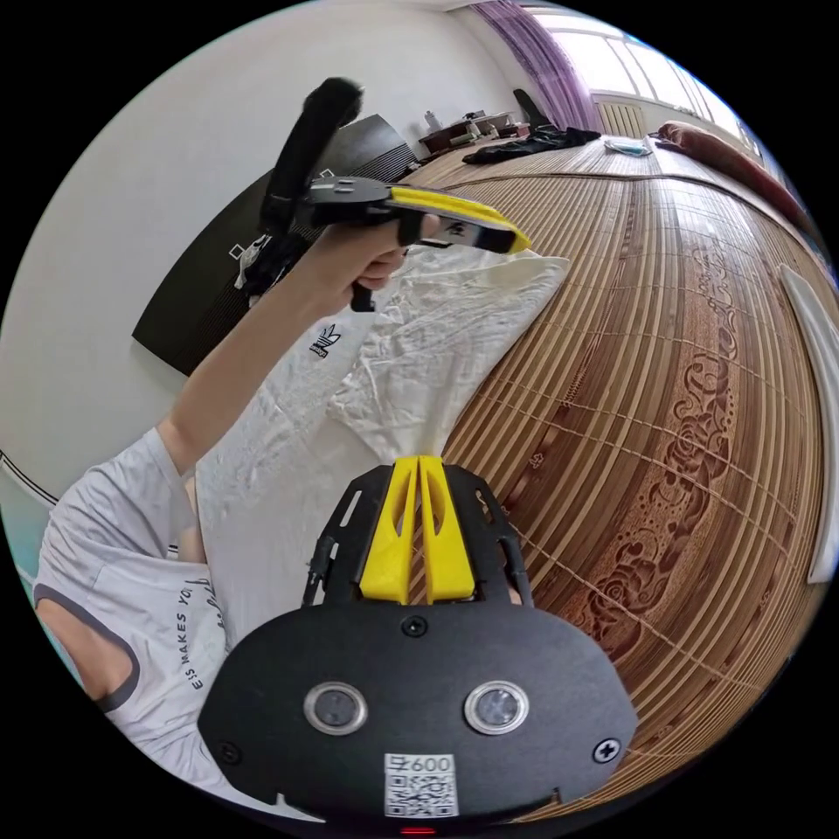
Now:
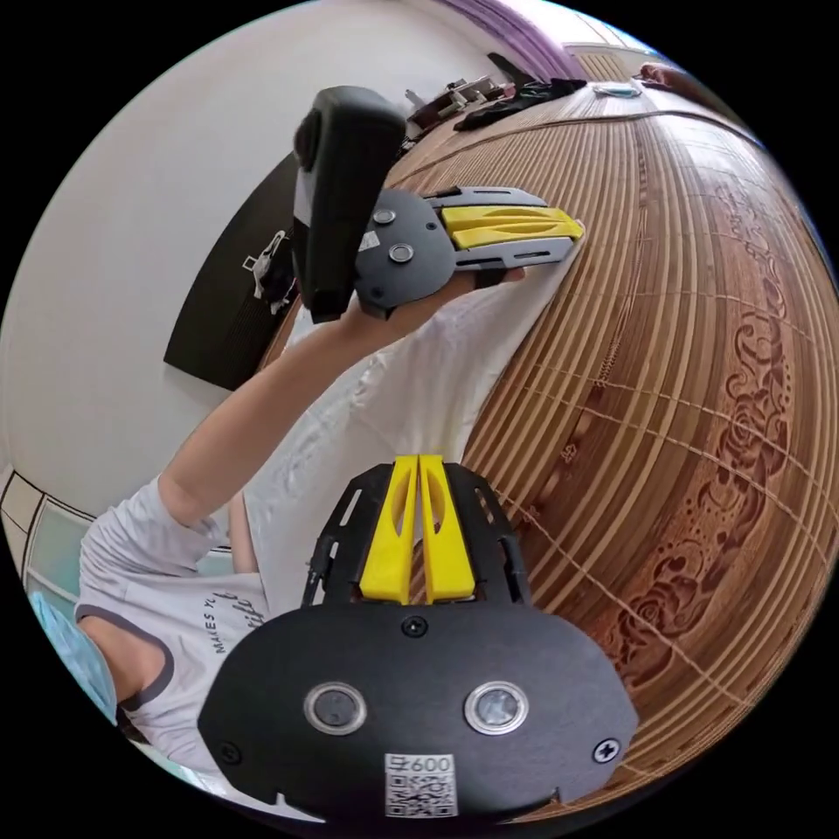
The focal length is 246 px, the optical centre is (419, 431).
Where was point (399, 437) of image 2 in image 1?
[379, 439]
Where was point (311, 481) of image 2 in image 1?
[277, 478]
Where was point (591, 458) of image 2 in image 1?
[556, 464]
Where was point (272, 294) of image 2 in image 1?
[253, 287]
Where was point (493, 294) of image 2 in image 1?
[478, 316]
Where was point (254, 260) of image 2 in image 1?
[242, 249]
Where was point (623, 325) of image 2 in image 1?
[589, 358]
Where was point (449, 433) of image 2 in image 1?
[428, 438]
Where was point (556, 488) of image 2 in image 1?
[525, 490]
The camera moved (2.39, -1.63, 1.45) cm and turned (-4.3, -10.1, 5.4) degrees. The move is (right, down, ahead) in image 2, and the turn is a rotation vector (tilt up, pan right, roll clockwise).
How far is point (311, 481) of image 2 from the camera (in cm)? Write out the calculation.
Match in image 1: (277, 478)
Lens distortion: too large to triangulate
Estimated depth: about 40.9 cm
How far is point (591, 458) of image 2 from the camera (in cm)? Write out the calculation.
Match in image 1: (556, 464)
Lens distortion: too large to triangulate
Estimated depth: about 13.9 cm
